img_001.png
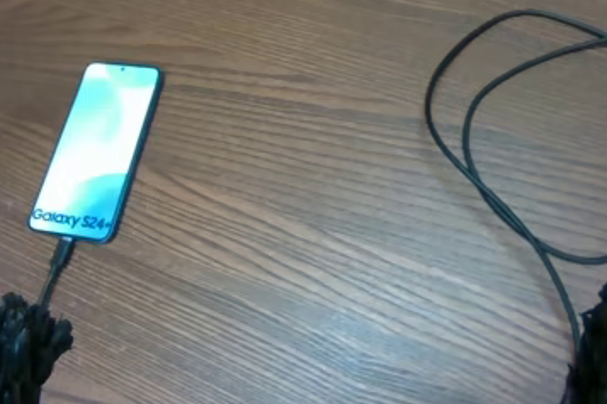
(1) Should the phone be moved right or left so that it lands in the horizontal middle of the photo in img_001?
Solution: Right.
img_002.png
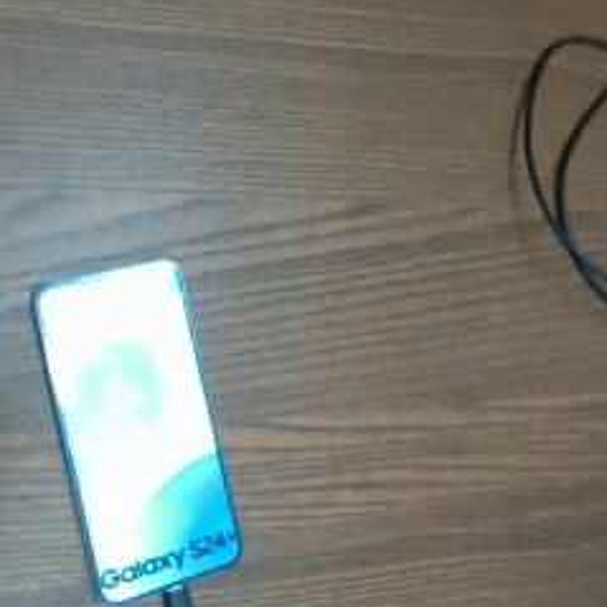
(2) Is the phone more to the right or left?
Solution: Left.
